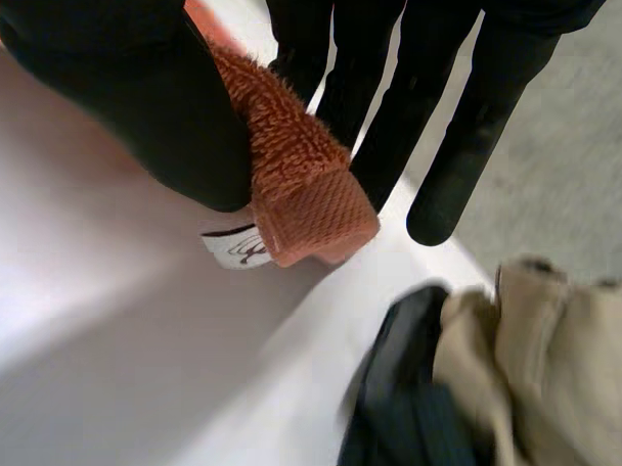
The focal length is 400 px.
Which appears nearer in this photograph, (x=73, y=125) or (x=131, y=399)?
(x=131, y=399)

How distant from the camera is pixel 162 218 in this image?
0.864ft

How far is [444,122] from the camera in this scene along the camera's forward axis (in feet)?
1.99

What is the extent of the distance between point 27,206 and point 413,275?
0.37 m

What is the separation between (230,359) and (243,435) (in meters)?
0.04

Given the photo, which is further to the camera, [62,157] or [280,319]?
[280,319]

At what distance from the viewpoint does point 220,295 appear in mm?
259

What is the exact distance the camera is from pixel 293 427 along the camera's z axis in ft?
0.78

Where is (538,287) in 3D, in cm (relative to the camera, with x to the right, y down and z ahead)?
(11.6, 2.8, 20.5)

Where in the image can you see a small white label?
(235, 246)

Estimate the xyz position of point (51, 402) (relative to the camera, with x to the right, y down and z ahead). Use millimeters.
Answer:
(-108, 71, 166)

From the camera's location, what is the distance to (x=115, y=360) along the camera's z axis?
7.58 inches

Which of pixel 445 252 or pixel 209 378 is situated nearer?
pixel 209 378

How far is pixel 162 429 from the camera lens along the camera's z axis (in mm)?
189

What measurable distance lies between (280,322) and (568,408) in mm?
169

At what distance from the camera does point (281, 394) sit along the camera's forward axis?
0.803ft

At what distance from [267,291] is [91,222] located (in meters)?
0.12

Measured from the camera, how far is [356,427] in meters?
0.26
